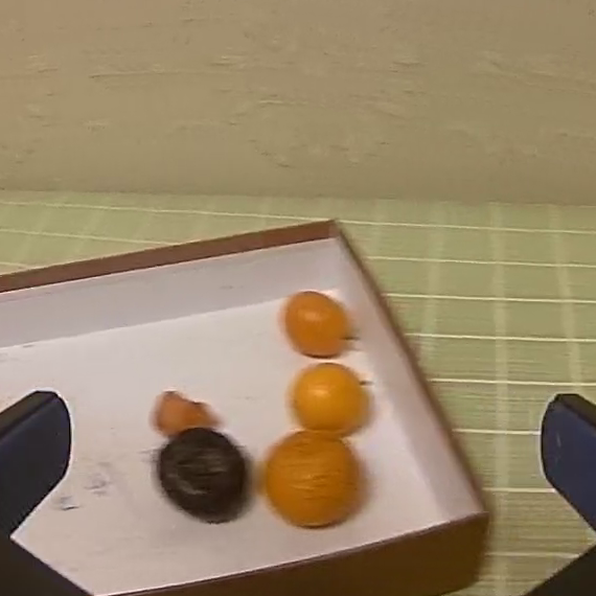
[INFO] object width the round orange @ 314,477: 0.038 metres.
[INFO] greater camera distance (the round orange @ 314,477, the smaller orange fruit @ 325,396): The smaller orange fruit.
